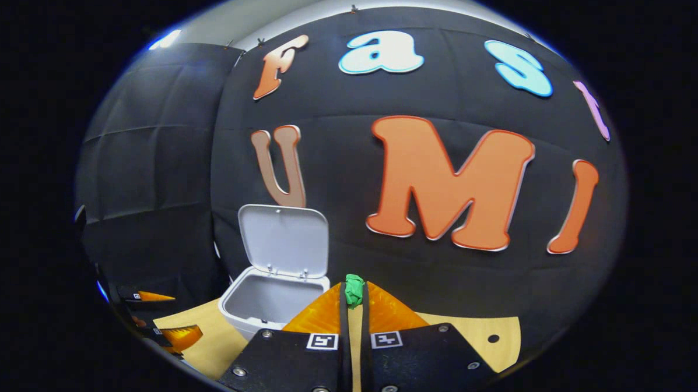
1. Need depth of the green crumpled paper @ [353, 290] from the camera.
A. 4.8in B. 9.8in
A. 4.8in
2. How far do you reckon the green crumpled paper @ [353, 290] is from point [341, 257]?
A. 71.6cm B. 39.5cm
B. 39.5cm
